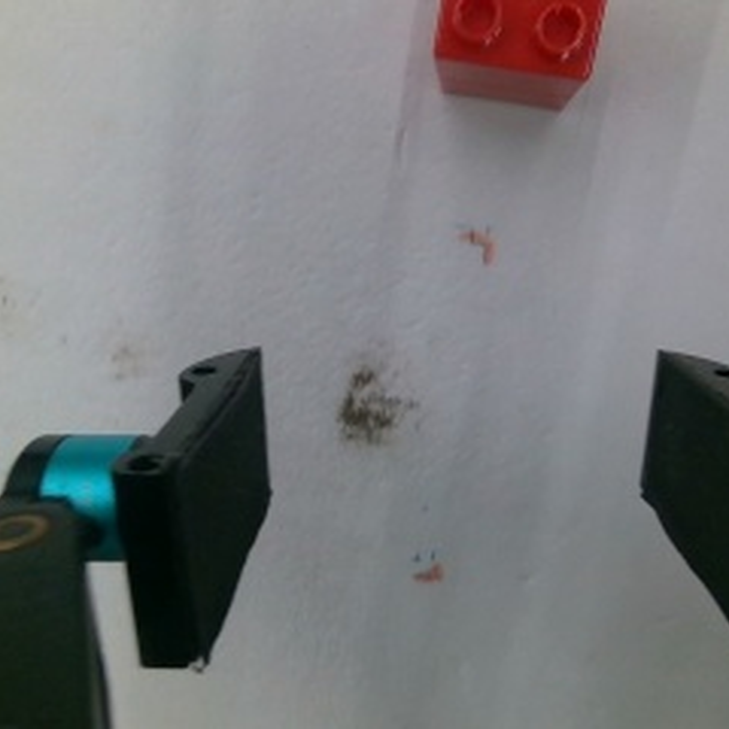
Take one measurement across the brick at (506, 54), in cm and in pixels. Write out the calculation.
Actual size ~ 3.1 cm
Edge pixels: (435, 54), (593, 54)
Size in pixels = 593 - 435 = 158 px
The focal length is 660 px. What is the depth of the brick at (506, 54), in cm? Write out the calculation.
Depth = focal length * actual size / size in pixels = 660 * 3.1 / 158 = 12.9 cm
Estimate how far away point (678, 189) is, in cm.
16.8
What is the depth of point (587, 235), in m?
0.173
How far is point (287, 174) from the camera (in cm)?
17.9
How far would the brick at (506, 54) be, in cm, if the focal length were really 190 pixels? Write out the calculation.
Depth = focal length * actual size / size in pixels = 190 * 3.1 / 158 = 3.7 cm
